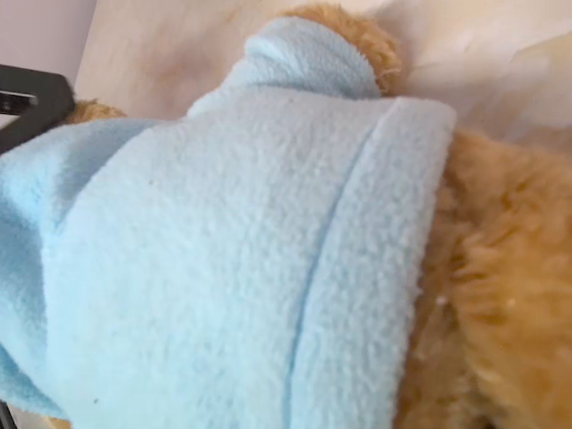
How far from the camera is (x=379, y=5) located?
184mm

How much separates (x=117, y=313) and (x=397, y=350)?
60 mm

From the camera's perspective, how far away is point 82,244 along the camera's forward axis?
3.99 inches

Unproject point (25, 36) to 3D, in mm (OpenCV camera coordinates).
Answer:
(-389, -248, 701)

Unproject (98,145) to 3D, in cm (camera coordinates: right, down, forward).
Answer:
(-5.2, -1.7, 12.6)

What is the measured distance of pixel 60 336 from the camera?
3.99 inches

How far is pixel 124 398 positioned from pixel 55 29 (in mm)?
774

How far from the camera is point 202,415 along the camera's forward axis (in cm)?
7.8

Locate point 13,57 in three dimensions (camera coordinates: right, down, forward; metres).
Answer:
(-0.402, -0.216, 0.691)

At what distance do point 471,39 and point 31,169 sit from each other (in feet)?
0.471

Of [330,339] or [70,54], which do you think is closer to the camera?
[330,339]

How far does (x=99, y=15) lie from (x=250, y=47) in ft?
2.010

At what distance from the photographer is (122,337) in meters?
0.089

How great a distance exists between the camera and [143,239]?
0.295 feet

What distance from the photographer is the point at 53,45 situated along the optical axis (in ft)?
2.366

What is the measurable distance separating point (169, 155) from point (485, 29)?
0.112 m

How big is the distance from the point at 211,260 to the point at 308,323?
0.023 metres

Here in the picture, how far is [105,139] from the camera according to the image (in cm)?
12.8

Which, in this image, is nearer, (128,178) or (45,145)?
(128,178)

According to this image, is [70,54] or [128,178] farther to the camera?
[70,54]

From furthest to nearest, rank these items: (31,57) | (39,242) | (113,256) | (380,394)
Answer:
(31,57) → (39,242) → (113,256) → (380,394)

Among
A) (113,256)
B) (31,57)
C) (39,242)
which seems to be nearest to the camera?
(113,256)

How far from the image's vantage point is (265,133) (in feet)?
0.293
